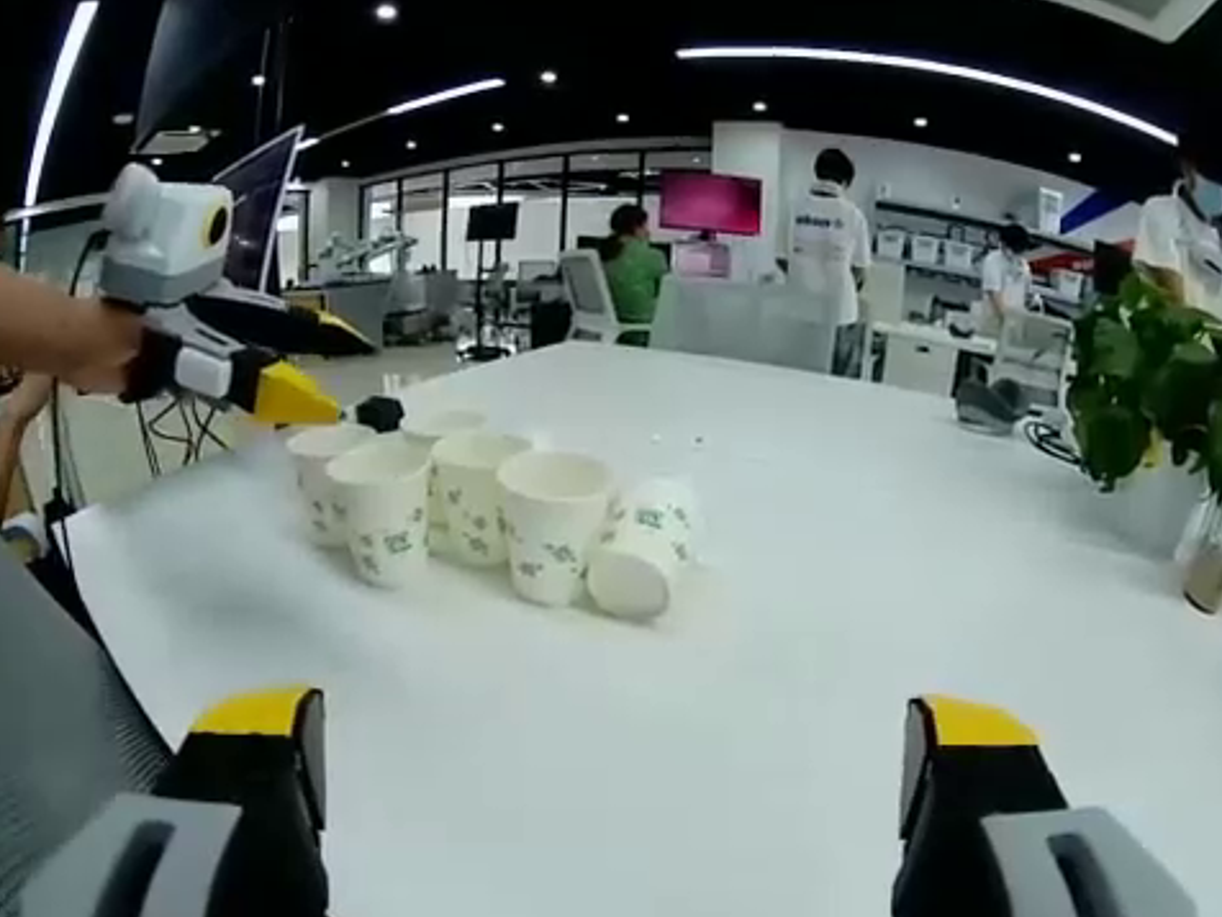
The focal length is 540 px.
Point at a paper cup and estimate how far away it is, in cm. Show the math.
Location: (468, 538)
Edge pixels: (458, 559), (484, 433)
Size in pixels = sqrt((484 - 458)^2 + (559 - 433)^2) = 129 px
Real size: about 9.7 cm
Depth = focal length * real size / size in pixels = 540 * 9.7 / 129 = 40.6 cm
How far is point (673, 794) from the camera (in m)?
0.207
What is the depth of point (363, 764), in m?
0.206
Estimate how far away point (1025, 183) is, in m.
3.541
